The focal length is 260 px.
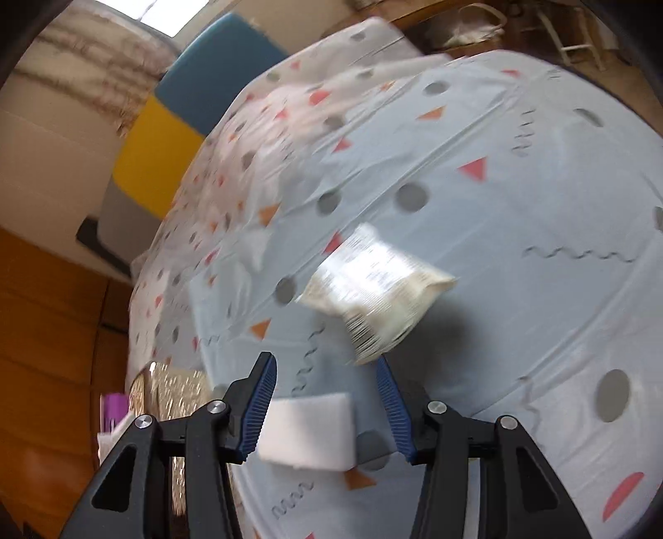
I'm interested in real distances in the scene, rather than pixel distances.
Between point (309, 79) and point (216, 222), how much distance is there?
1.213ft

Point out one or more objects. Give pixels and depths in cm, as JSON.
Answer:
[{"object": "crinkly white packet", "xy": [373, 286], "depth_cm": 15.4}, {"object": "light cloth", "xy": [518, 207], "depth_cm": 13.5}, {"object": "white sponge block", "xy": [309, 431], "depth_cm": 16.7}]

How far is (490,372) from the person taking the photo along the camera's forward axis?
0.12m

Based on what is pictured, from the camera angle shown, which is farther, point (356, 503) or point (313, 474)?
point (313, 474)

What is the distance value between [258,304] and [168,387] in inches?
5.54

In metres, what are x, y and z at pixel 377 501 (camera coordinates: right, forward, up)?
(0.036, 0.130, -0.149)

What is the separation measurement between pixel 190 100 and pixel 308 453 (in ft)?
3.00

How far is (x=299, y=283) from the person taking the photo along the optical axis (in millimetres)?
250

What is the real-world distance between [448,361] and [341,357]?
83 millimetres

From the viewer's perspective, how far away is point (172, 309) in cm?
47.1

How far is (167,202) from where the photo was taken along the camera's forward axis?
792mm

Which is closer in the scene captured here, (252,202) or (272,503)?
(272,503)

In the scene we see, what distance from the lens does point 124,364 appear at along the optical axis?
1.09 meters

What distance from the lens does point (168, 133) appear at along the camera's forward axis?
24.01 inches

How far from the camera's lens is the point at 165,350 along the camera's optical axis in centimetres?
43.5

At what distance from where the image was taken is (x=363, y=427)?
16.2cm

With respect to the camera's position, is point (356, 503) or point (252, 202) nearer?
point (356, 503)

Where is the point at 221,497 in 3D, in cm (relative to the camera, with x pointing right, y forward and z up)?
(-2.4, 4.0, -4.8)
